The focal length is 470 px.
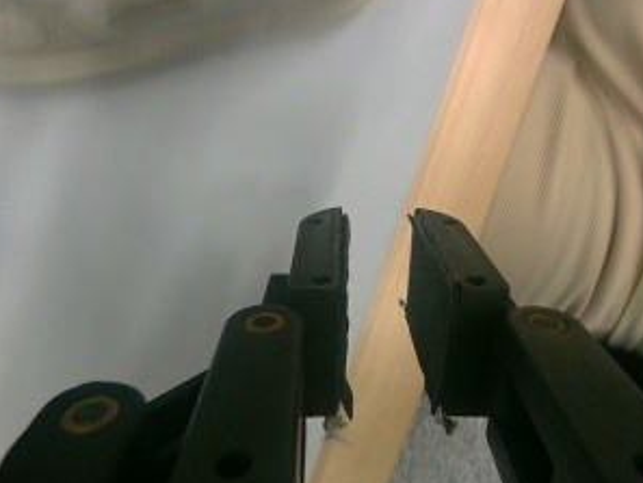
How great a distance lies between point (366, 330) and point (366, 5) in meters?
0.126

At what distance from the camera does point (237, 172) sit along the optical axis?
0.174 metres

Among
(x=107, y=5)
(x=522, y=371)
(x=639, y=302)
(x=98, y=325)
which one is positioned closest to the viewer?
(x=522, y=371)

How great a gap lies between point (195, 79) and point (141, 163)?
0.117 ft

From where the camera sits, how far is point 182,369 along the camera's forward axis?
185mm

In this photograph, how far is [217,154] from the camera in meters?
0.172

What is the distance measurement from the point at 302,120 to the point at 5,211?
109 millimetres

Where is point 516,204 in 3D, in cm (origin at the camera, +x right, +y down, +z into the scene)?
(10.8, -2.1, 25.8)

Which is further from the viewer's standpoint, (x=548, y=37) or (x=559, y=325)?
(x=548, y=37)

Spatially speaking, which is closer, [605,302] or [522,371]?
[522,371]

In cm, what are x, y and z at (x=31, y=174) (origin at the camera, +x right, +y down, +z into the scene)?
(-10.1, -2.3, 16.5)

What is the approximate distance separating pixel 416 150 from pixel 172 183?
0.093 m

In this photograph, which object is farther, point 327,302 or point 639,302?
point 639,302

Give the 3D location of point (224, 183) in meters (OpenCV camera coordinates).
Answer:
(-0.036, -0.022, 0.174)

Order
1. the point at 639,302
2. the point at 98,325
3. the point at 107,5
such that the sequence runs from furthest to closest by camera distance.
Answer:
1. the point at 639,302
2. the point at 98,325
3. the point at 107,5

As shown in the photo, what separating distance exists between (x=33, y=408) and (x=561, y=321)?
189 millimetres

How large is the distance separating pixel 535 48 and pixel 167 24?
14.8cm

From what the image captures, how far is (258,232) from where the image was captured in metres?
0.179

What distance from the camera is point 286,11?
0.165m

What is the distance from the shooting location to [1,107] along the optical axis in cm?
16.1

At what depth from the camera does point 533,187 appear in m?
0.256

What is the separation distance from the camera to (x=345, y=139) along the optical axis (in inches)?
6.92

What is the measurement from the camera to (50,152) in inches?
6.49
